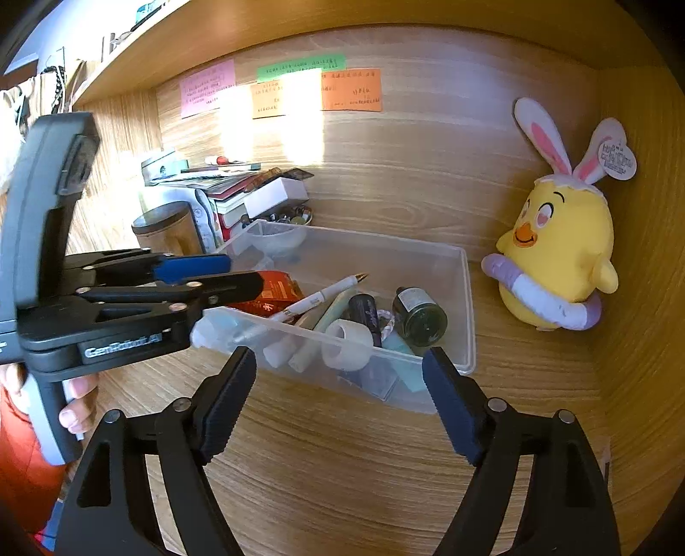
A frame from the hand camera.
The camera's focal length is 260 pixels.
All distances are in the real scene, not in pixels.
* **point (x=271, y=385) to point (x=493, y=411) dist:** 7.7 inches
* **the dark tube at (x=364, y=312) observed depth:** 9.1 inches
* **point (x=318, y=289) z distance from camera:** 12.9 inches
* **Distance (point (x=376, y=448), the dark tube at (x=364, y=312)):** 4.5 inches
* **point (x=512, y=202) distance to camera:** 11.8 inches
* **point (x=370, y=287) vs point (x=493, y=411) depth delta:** 10.1 inches
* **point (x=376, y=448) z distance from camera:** 6.7 inches
